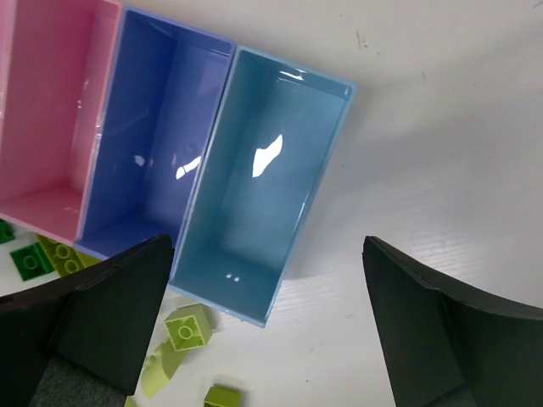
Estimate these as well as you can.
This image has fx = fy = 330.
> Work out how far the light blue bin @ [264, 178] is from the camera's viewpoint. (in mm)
279
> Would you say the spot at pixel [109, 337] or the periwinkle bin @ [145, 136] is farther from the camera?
periwinkle bin @ [145, 136]
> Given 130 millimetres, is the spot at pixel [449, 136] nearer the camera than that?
No.
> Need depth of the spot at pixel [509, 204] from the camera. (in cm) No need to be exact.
26
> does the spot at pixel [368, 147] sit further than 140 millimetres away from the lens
Yes.
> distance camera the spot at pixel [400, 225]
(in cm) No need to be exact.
27
